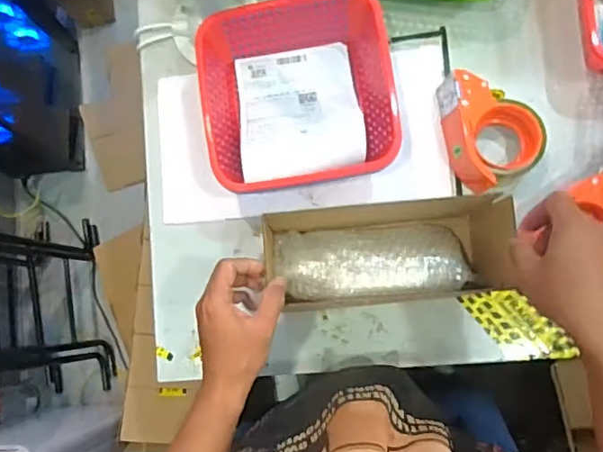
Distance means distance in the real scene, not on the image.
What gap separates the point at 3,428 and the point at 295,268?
105.3 cm

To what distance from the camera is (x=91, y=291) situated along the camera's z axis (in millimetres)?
1528

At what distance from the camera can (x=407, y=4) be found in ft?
2.576

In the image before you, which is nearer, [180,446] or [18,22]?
[180,446]

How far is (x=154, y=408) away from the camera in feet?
3.112

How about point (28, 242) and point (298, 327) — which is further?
point (28, 242)

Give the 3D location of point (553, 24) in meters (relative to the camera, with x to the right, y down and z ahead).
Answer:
(0.331, -0.263, 0.766)

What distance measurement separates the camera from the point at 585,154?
739mm

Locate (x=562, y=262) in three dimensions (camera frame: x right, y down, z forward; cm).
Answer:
(21.3, 3.1, 46.1)

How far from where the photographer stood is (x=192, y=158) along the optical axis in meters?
0.755

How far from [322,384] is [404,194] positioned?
0.277m

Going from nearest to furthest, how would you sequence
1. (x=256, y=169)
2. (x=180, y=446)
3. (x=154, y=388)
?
(x=180, y=446) → (x=256, y=169) → (x=154, y=388)

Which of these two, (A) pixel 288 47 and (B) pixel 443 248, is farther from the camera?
(A) pixel 288 47

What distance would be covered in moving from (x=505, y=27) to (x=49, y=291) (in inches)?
52.59

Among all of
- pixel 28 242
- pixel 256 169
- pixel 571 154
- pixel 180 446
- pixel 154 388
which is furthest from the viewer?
pixel 28 242

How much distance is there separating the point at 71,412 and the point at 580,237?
4.556ft

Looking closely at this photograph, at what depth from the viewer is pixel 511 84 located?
761mm

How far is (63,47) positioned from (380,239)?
1365 mm

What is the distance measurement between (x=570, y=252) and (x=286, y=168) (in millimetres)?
331

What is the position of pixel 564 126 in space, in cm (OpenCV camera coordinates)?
(34.0, -12.6, 74.3)

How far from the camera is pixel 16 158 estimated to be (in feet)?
5.203

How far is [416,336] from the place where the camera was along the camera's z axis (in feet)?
2.309

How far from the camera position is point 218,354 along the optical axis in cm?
50.7
